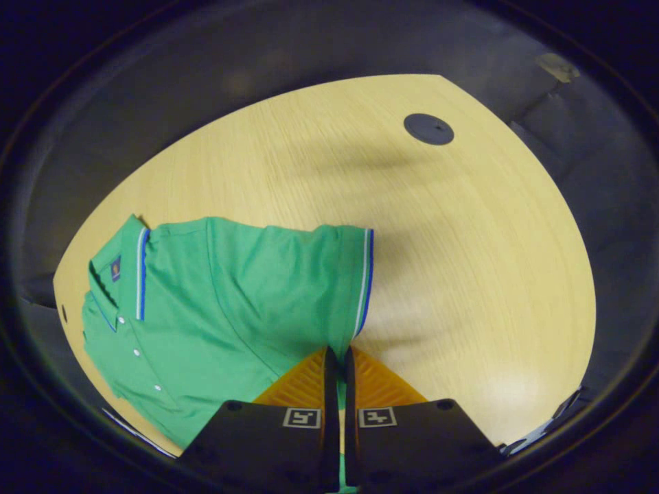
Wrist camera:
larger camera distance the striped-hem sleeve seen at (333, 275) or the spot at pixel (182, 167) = spot at pixel (182, 167)
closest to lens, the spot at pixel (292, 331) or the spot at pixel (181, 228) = spot at pixel (292, 331)
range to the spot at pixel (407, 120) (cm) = 18.3
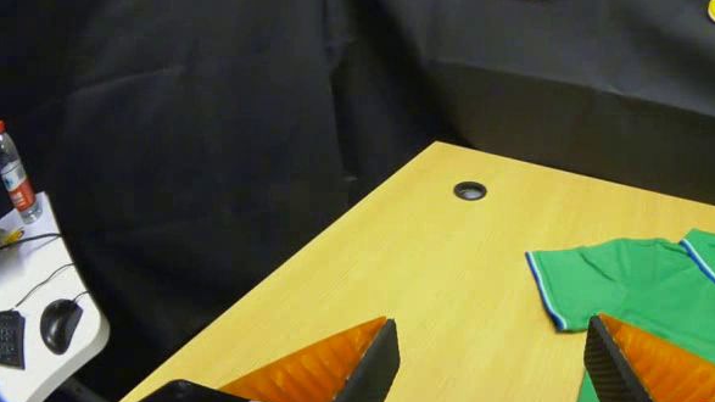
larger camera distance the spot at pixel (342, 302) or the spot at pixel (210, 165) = spot at pixel (210, 165)
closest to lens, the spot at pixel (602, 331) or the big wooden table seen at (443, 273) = spot at pixel (602, 331)
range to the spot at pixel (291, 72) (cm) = 66.6
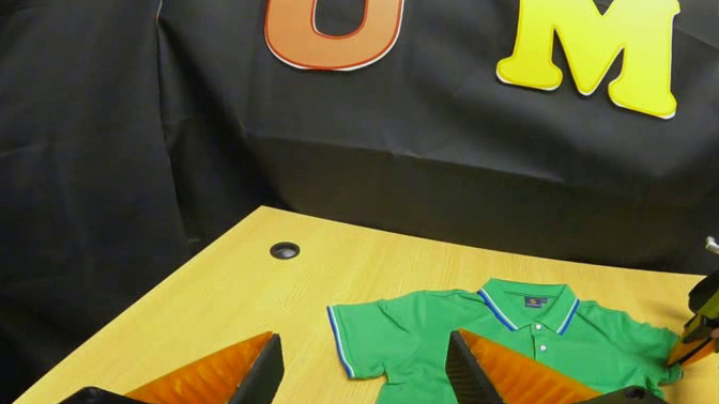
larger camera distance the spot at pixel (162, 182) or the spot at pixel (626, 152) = spot at pixel (162, 182)
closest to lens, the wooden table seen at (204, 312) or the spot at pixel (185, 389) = spot at pixel (185, 389)
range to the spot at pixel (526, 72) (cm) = 46.5
